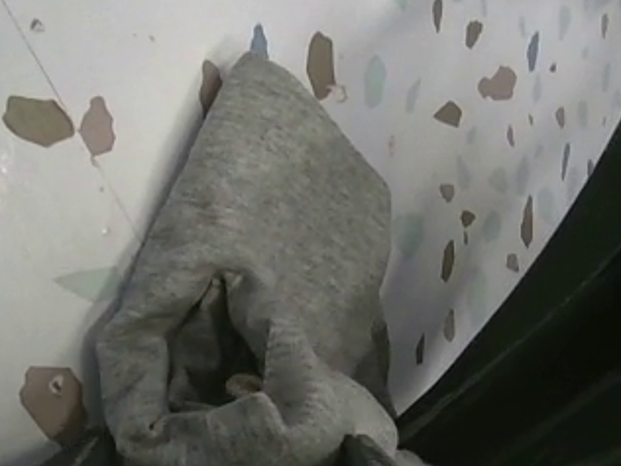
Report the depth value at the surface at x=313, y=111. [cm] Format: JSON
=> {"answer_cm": 17.6}
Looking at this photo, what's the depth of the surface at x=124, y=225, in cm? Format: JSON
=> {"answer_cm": 15.0}
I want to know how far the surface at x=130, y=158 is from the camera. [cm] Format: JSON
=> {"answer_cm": 15.1}
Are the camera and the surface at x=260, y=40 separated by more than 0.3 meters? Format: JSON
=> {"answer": false}
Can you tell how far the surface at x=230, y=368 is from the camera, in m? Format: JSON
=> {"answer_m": 0.155}
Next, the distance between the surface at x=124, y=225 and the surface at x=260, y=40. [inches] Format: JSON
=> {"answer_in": 2.3}
